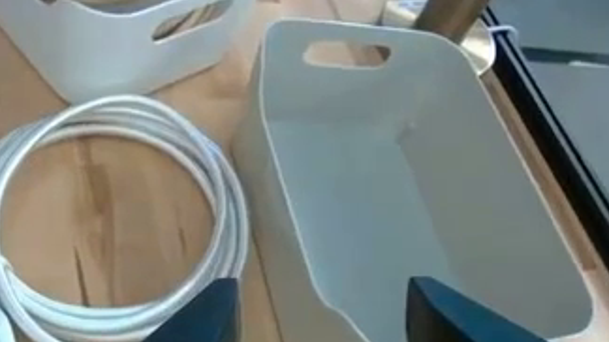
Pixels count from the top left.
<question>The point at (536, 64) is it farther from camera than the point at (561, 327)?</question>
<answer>Yes</answer>
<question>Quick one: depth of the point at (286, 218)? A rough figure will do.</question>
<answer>Roughly 12 inches</answer>
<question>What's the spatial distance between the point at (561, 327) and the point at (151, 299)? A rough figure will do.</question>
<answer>Roughly 8 inches</answer>
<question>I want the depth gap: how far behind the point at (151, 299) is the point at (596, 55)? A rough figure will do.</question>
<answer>Roughly 87 inches</answer>
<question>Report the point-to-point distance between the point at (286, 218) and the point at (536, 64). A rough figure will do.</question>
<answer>Roughly 88 inches</answer>
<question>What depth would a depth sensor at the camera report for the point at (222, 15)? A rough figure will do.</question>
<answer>Roughly 14 inches</answer>
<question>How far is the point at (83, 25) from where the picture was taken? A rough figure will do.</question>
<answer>Roughly 12 inches</answer>
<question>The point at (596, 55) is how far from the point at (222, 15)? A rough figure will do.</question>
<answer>Roughly 98 inches</answer>
